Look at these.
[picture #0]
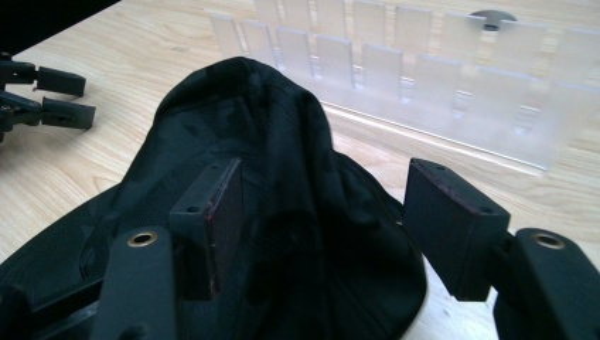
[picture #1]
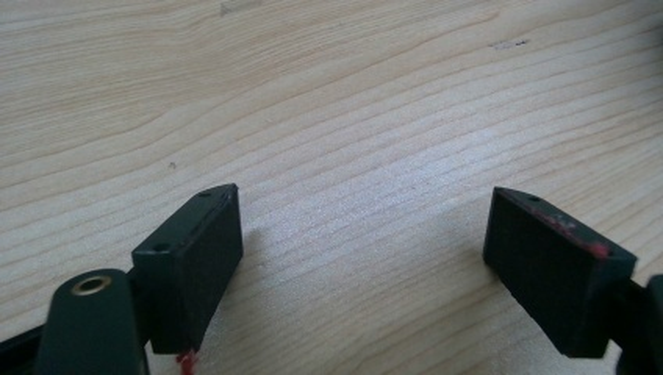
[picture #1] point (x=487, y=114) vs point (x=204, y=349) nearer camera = point (x=204, y=349)
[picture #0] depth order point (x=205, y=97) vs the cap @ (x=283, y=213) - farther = point (x=205, y=97)
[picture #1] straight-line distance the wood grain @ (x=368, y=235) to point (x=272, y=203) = 33 mm
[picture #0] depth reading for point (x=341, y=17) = 298 mm
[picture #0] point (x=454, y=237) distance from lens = 77 mm
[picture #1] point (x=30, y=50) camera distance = 148 mm
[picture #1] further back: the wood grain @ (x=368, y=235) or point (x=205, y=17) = point (x=205, y=17)
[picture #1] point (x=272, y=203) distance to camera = 114 mm
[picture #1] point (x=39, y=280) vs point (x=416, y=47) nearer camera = point (x=39, y=280)
